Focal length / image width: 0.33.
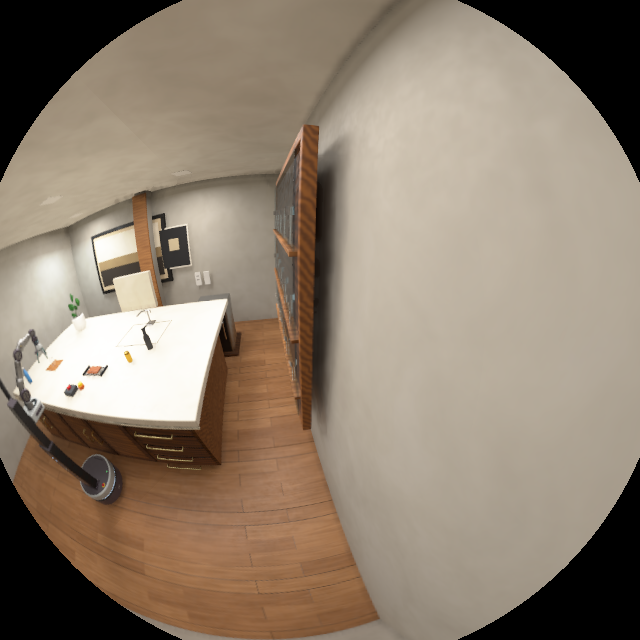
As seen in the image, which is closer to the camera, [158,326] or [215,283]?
[158,326]

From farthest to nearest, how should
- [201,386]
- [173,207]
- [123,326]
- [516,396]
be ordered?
1. [173,207]
2. [123,326]
3. [201,386]
4. [516,396]

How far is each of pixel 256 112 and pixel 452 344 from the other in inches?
61.10

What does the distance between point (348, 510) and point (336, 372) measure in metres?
0.94

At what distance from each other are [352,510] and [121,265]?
15.695 ft

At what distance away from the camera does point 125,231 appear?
235.5 cm

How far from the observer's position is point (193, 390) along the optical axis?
1221 mm

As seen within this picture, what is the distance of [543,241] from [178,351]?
83.89 inches

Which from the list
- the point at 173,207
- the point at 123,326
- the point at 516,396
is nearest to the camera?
the point at 516,396

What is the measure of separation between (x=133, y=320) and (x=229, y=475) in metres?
2.23

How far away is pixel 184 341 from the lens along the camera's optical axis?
1712 millimetres

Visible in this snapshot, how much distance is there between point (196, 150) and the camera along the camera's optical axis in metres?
1.24

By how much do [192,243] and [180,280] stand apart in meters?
0.73

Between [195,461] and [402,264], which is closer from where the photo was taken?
[402,264]

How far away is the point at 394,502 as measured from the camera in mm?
447

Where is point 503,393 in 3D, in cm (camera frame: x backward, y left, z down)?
(-19.5, -24.9, 10.0)

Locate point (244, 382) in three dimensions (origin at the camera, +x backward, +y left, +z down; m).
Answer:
(-2.537, 0.985, 0.816)

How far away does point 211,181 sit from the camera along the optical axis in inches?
101.91

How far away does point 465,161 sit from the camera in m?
0.19

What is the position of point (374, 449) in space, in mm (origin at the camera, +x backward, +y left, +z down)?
(-593, -182, 433)

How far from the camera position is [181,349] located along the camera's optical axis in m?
1.60

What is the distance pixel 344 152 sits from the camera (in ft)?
1.89

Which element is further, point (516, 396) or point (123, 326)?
point (123, 326)
